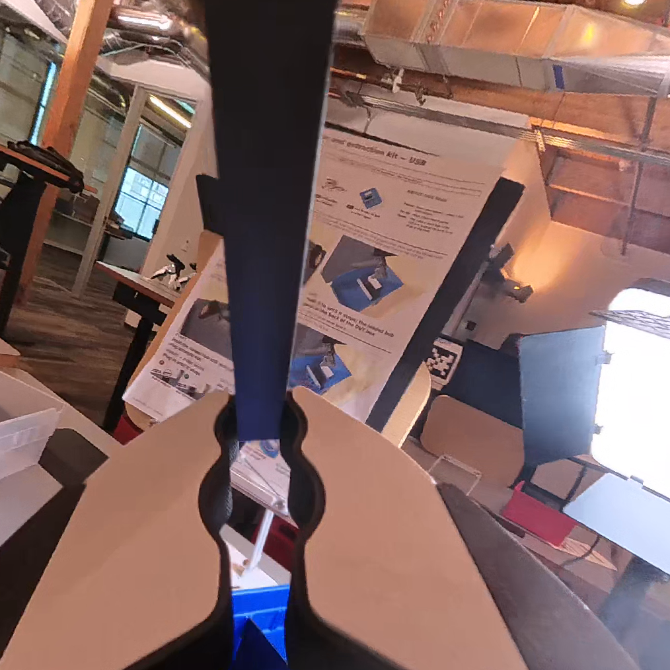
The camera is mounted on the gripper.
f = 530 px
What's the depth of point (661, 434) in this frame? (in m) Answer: About 0.557 m.
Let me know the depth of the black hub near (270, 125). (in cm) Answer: About 6.0 cm.
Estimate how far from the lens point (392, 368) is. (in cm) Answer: About 60.7 cm.
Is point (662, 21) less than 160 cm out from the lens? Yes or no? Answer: No.
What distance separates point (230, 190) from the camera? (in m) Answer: About 0.066 m.
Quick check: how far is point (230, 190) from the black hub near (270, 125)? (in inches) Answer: About 0.4 in.
